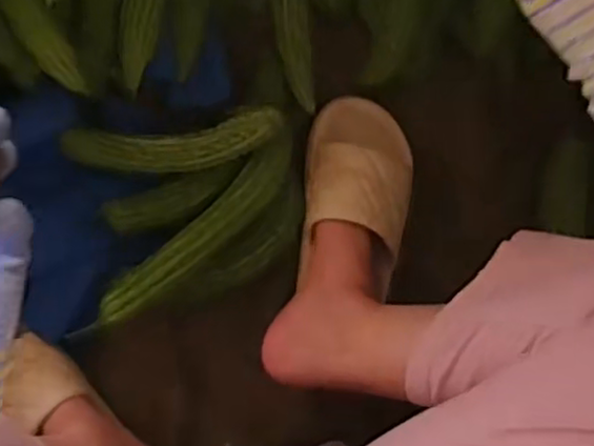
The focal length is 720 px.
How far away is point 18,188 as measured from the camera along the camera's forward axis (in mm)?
635

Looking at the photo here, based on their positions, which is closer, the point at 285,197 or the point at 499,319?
the point at 499,319

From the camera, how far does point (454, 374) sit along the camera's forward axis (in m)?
0.543

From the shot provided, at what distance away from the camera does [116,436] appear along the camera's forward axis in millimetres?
623

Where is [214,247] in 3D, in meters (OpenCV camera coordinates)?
(-0.077, 0.023, 0.655)

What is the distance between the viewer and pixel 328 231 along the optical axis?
644 mm

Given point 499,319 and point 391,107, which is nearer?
point 499,319

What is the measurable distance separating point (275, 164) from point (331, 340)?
0.166 metres

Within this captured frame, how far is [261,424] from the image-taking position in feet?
2.352

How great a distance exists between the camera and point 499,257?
1.893 feet

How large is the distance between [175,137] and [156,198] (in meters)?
0.063

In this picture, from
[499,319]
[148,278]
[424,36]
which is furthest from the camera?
[424,36]

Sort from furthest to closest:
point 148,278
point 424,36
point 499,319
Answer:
point 424,36 → point 148,278 → point 499,319

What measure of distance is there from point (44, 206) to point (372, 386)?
338 mm

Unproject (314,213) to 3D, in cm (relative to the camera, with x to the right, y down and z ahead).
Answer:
(1.4, -0.9, 66.2)

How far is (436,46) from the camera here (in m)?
0.693

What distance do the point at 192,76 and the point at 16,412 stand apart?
0.344m

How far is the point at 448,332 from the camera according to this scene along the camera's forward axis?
551mm

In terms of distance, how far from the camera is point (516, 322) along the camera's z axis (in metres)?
0.515

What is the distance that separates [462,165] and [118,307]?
1.147ft

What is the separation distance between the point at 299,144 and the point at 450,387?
0.904 feet

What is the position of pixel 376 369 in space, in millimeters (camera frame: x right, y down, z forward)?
(64, 123, 612)
